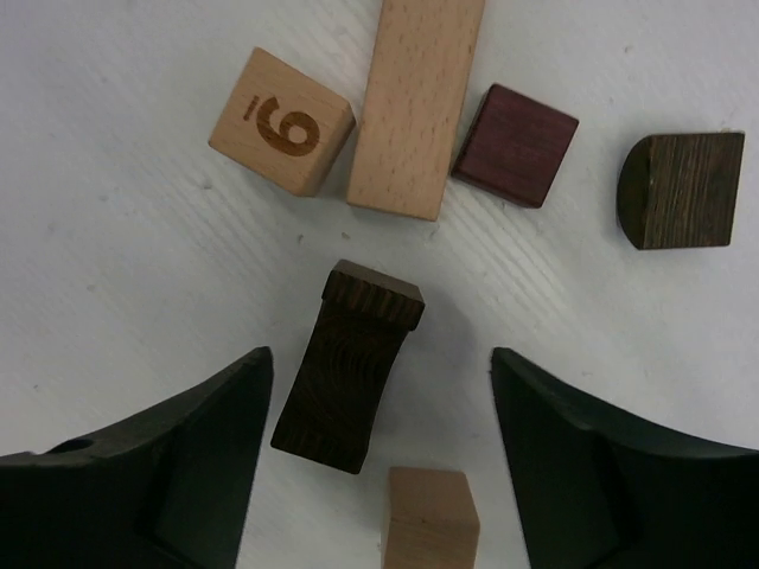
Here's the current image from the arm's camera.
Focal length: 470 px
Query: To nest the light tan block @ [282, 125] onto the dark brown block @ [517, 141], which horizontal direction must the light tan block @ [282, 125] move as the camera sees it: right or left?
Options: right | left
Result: right
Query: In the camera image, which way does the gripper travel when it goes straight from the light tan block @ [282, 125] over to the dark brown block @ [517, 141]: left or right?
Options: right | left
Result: right
